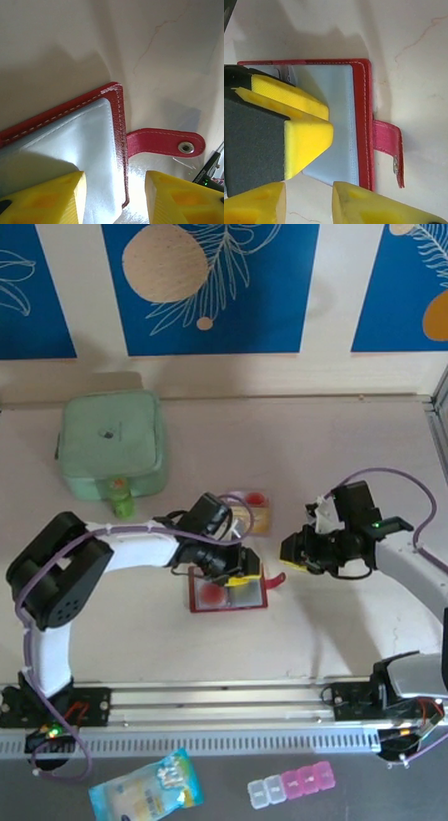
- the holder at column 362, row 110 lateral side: right
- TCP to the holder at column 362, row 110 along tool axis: 7.7 cm
